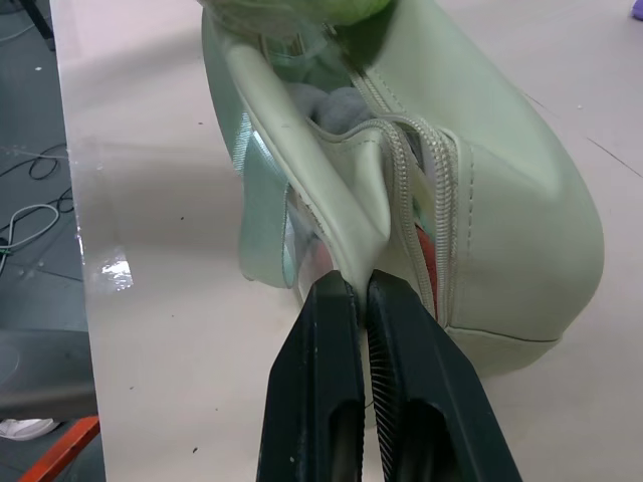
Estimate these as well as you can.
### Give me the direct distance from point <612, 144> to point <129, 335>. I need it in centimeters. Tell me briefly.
Just about 36.1 centimetres.

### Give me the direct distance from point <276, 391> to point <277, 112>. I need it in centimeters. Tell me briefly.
Just about 6.9 centimetres.

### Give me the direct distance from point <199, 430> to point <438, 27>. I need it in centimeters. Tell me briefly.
Just about 20.9 centimetres.

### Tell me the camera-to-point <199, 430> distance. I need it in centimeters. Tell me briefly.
20.2 centimetres or so.

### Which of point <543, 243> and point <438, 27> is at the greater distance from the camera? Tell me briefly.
The farther one is point <438, 27>.

